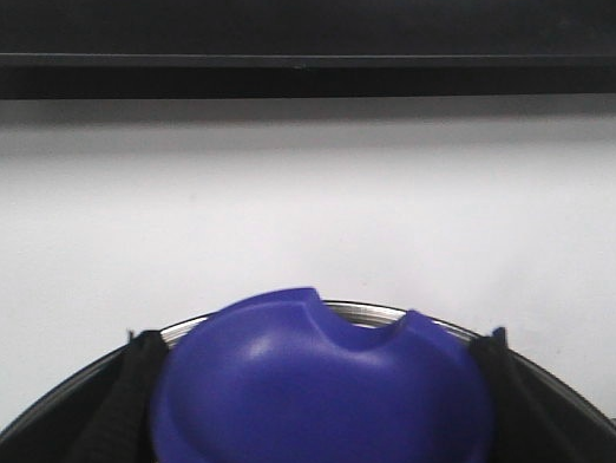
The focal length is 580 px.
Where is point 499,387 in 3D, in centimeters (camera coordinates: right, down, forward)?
(3.1, 2.5, 9.5)

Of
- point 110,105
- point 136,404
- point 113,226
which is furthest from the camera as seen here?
point 113,226

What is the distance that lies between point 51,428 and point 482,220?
0.40m

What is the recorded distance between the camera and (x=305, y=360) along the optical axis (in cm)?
10.6

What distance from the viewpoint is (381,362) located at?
10.5 cm

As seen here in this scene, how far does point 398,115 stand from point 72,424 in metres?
0.35

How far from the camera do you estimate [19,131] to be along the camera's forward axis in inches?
13.88

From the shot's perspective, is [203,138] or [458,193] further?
[458,193]

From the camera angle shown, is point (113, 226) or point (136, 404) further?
point (113, 226)

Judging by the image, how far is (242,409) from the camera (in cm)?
10.0

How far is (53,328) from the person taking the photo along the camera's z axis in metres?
0.40

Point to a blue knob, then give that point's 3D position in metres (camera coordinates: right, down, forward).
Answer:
(320, 403), at (0.002, 0.029, 0.101)

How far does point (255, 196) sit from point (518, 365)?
1.014 feet

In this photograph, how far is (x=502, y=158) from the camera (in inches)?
16.58

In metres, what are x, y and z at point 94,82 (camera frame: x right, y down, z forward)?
(-0.105, -0.074, 0.289)

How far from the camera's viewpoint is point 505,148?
41.9cm

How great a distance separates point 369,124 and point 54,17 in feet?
0.66

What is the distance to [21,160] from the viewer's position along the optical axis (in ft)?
1.18
